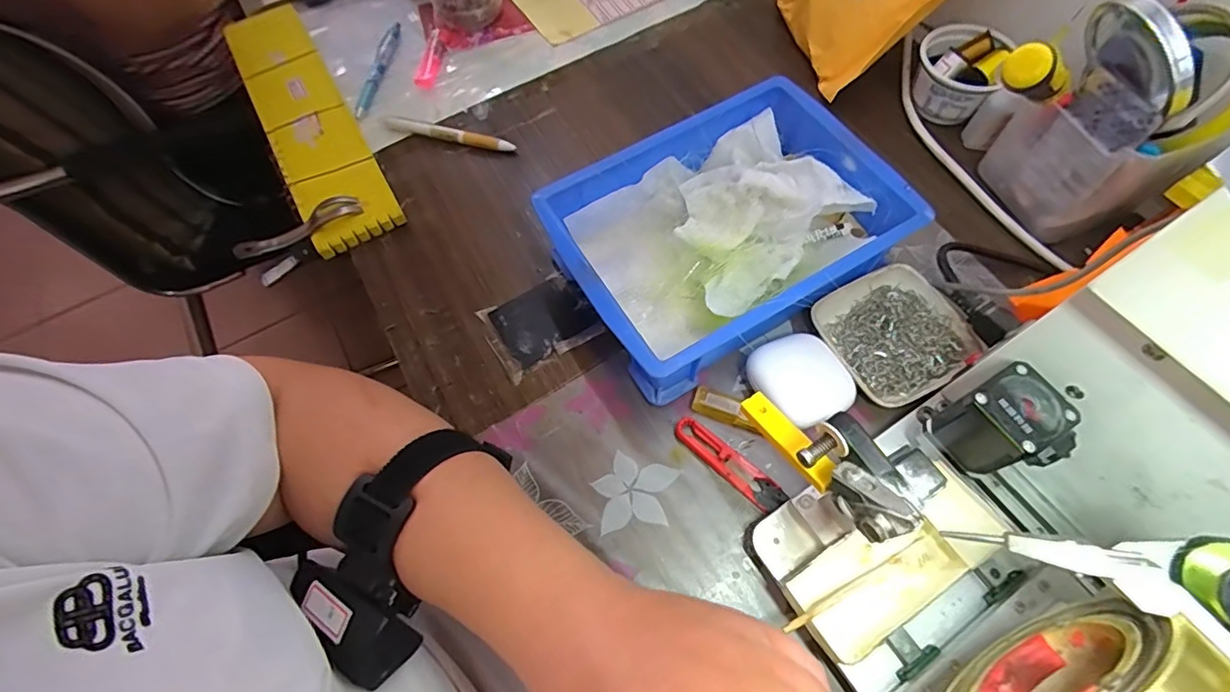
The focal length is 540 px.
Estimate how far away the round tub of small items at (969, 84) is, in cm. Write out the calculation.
Edges: (918, 47), (1014, 47)
True size parallel to the image plane ≈ 8.9 cm
Apparent size = 1014 - 918 = 96 px
Depth = focal length * true size / apparent size = 540 * 8.9 / 96 = 50.1 cm
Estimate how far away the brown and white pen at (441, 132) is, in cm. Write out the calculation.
Edges: (382, 121), (516, 148)
True size parallel to the image plane ≈ 13.5 cm
Apparent size = sqrt((516 - 382)^2 + (148 - 121)^2) = 137 px
Depth = focal length * true size / apparent size = 540 * 13.5 / 137 = 53.2 cm
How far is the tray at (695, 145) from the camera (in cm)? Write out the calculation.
Edges: (591, 304), (852, 132)
True size parallel to the image plane ≈ 24.6 cm
Apparent size = sqrt((852 - 591)^2 + (304 - 132)^2) = 313 px
Depth = focal length * true size / apparent size = 540 * 24.6 / 313 = 42.4 cm
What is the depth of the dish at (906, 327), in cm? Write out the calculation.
Edges: (856, 279), (938, 389)
True size parallel to the image plane ≈ 10.4 cm
Apparent size = sqrt((938 - 856)^2 + (389 - 279)^2) = 137 px
Depth = focal length * true size / apparent size = 540 * 10.4 / 137 = 41.0 cm
